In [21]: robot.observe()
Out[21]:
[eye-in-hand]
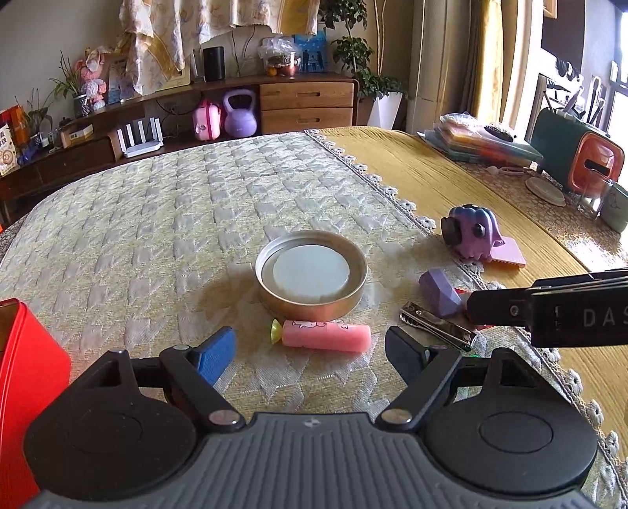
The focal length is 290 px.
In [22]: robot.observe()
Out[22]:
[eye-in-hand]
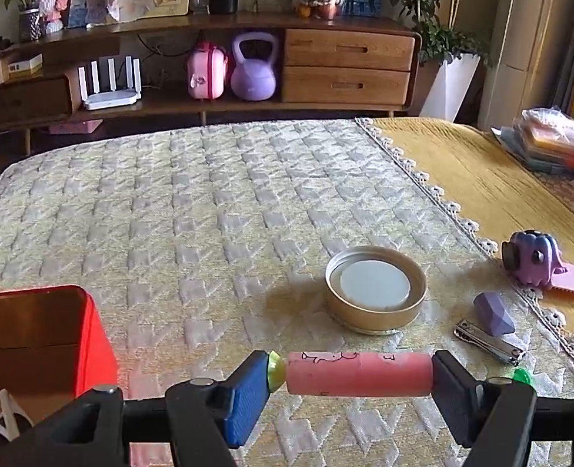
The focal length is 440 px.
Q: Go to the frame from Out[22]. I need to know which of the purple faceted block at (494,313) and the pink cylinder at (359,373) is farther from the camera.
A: purple faceted block
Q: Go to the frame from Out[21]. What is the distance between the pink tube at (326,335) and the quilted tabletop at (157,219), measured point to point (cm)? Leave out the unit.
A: 22.6
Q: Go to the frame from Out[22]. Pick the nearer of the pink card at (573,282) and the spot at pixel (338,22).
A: pink card at (573,282)
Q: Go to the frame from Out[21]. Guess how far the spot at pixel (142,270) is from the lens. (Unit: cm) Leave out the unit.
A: 22.5
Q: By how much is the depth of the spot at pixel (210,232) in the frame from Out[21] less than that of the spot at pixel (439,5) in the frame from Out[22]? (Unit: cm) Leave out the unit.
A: 131.0
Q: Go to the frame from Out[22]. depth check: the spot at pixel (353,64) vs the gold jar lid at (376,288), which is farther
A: spot at pixel (353,64)
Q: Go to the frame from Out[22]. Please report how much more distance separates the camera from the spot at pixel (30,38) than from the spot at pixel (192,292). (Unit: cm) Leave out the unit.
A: 112.1
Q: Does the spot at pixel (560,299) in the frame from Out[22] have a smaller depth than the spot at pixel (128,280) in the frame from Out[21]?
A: no
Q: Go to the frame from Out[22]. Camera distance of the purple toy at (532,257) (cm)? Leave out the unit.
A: 31.5
